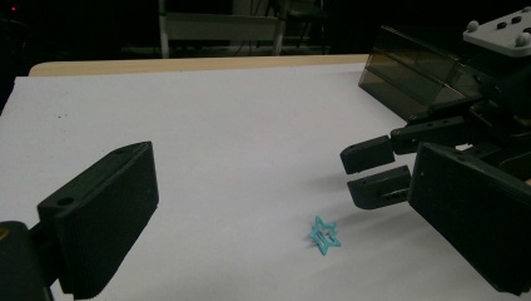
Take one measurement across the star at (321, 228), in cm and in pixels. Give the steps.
Physical size: about 2.6 cm
Opposite edges: (315, 218), (332, 246)
Size in the image = sqrt((332 - 315)^2 + (246 - 218)^2) = 33 px
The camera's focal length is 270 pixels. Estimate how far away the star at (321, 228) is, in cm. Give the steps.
Depth = focal length * physical size / size in the image = 270 * 2.6 / 33 = 21.3 cm
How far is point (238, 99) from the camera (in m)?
0.38
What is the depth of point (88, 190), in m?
0.06
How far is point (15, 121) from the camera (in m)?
0.28
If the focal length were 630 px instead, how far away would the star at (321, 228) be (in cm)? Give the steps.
Depth = focal length * physical size / size in the image = 630 * 2.6 / 33 = 49.6 cm
